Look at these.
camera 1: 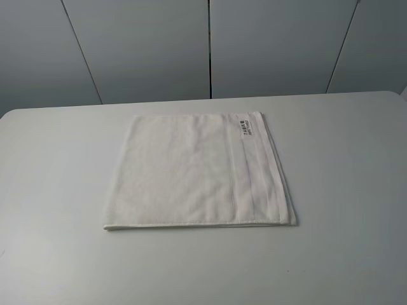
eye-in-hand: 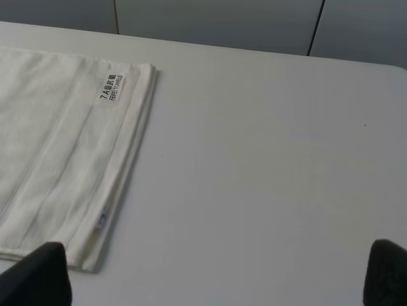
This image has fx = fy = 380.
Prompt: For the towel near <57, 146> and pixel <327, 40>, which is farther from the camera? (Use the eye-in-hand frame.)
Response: pixel <327, 40>

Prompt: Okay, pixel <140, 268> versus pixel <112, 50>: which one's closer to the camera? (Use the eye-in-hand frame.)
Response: pixel <140, 268>

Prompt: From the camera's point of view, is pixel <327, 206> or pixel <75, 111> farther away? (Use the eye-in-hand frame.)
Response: pixel <75, 111>

